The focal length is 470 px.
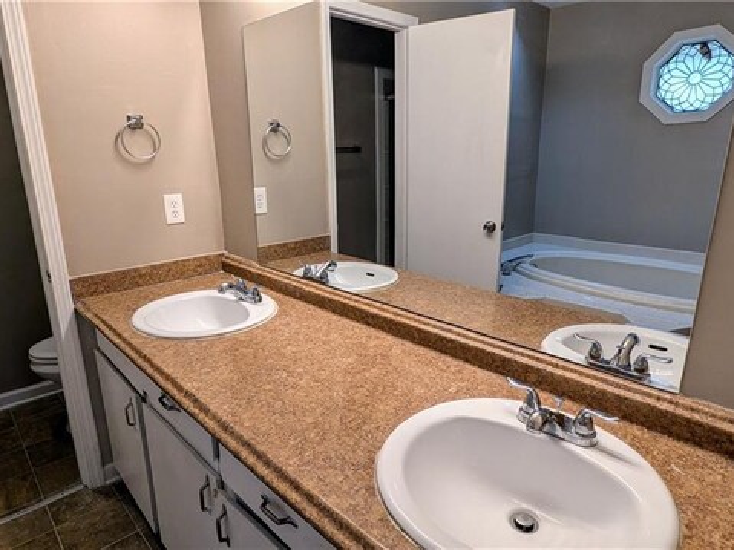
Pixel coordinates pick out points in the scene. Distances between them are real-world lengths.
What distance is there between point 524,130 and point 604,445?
0.68 metres

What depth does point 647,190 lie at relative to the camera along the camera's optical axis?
92cm

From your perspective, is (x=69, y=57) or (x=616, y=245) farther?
(x=69, y=57)

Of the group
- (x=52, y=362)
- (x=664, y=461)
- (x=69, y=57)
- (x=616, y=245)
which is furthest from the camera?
(x=52, y=362)

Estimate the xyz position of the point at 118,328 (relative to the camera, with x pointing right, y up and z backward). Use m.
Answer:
(-0.79, -0.17, -1.47)

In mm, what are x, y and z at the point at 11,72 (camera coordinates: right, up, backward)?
(-1136, 645, -1474)

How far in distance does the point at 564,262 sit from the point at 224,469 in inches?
34.9

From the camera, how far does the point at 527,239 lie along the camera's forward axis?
113cm

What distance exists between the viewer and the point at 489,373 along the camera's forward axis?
112 centimetres

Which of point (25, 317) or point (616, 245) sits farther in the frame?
point (25, 317)

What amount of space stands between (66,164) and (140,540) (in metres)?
1.37

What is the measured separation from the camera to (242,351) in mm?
1283

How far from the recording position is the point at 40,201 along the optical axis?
1584 mm

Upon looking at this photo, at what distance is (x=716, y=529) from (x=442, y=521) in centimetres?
38

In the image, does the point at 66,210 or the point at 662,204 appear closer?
the point at 662,204

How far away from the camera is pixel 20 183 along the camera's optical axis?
7.86 feet

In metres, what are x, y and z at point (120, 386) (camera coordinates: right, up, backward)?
(-0.83, -0.38, -1.56)

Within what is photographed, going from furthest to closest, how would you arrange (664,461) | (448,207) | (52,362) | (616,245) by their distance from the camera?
1. (52,362)
2. (448,207)
3. (616,245)
4. (664,461)

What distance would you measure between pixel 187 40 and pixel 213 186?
574 mm

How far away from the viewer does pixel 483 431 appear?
3.00ft

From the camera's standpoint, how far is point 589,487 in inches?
31.5

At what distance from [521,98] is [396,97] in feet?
1.32

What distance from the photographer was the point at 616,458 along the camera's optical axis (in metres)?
0.79
